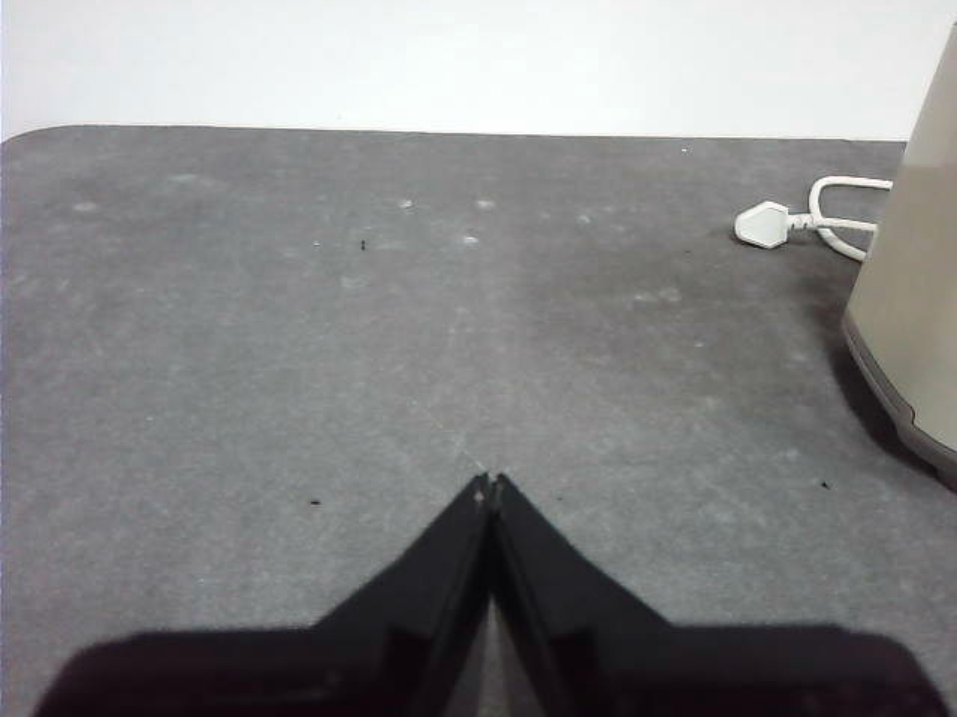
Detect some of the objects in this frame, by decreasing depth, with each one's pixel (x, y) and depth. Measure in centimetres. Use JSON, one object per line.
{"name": "white power plug", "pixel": [767, 224], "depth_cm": 50.3}
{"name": "beige plastic appliance", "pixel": [900, 317], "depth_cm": 31.1}

